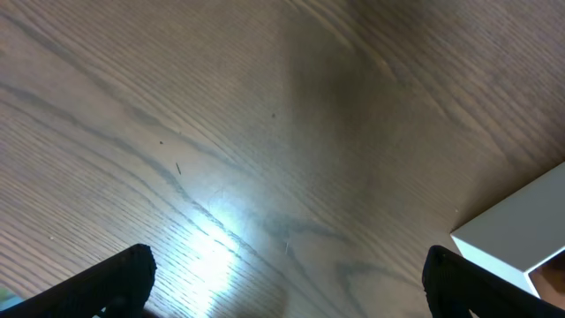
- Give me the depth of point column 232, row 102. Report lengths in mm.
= 321
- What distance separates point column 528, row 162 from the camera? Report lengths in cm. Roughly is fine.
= 34
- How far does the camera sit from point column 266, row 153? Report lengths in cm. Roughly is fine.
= 33
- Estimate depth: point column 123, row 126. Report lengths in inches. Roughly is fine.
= 13
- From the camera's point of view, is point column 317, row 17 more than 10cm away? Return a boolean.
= True
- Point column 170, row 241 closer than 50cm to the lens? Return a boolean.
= True
